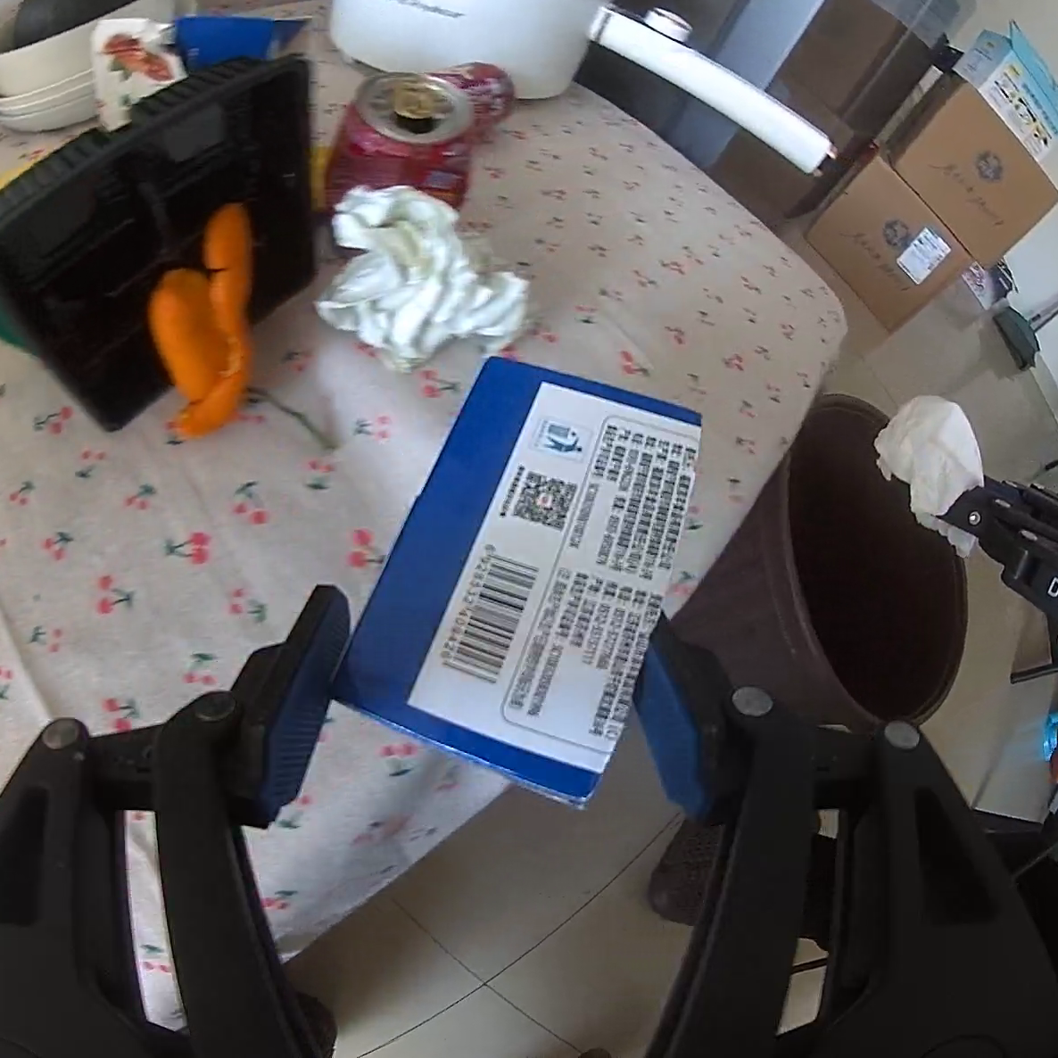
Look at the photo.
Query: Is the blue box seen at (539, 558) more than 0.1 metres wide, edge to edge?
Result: no
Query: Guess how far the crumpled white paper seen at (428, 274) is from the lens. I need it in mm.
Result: 192 millimetres
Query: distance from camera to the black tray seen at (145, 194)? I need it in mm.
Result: 129 millimetres
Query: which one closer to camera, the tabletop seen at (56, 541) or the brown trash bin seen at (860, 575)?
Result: the tabletop
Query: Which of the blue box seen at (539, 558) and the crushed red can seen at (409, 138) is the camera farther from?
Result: the crushed red can
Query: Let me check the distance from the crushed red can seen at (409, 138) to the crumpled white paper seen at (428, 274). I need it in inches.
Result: 2.1 inches
